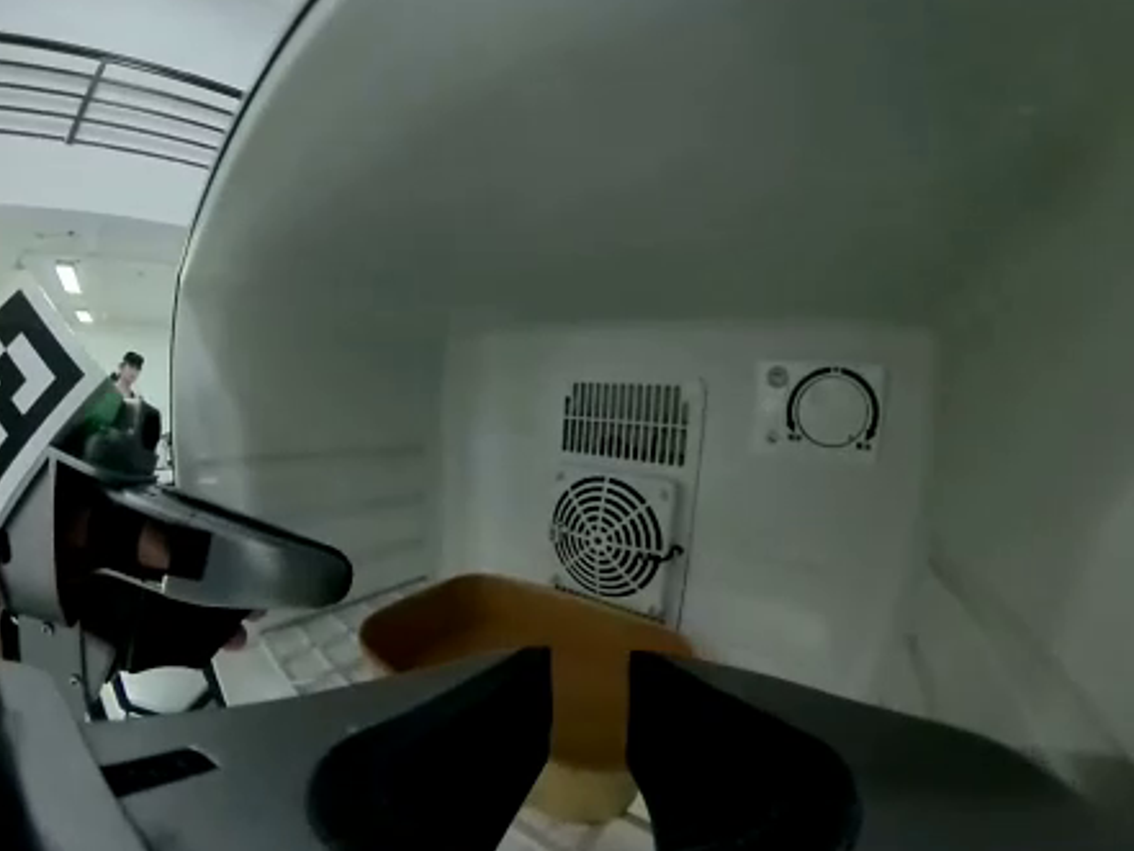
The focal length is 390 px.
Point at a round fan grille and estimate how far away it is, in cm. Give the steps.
Pixel: (613, 533)
Endpoints: (577, 479), (635, 594)
Span in pixels = √((635 - 577)² + (594 - 479)²) = 129 px
Physical span ≈ 8.2 cm
Depth = focal length · physical span / span in pixels = 390 · 8.2 / 129 = 24.8 cm
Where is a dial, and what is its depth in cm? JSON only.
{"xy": [834, 412], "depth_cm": 17.6}
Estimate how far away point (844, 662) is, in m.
0.177
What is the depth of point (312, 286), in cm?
19.4
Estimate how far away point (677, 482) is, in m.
0.228
